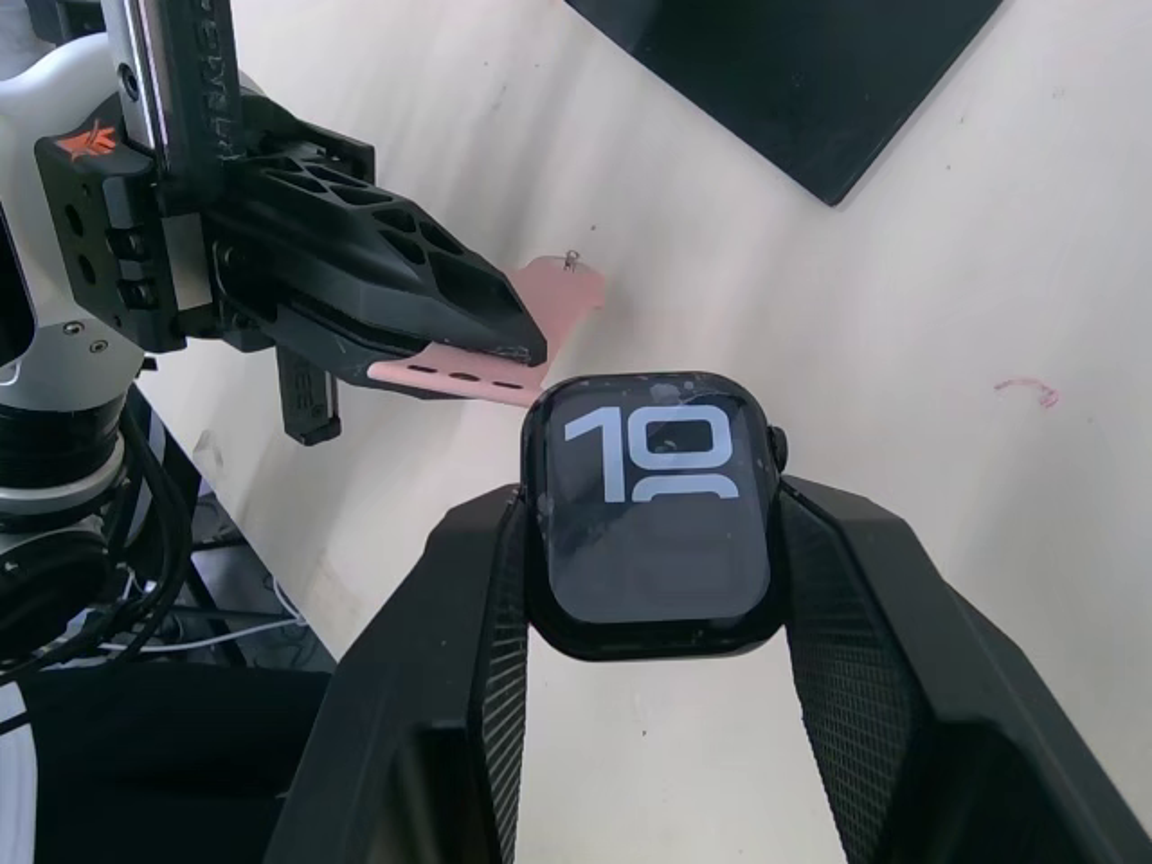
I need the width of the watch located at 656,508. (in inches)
Approx. 1.2 inches.

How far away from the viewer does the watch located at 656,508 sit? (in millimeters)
Approx. 91 millimeters.

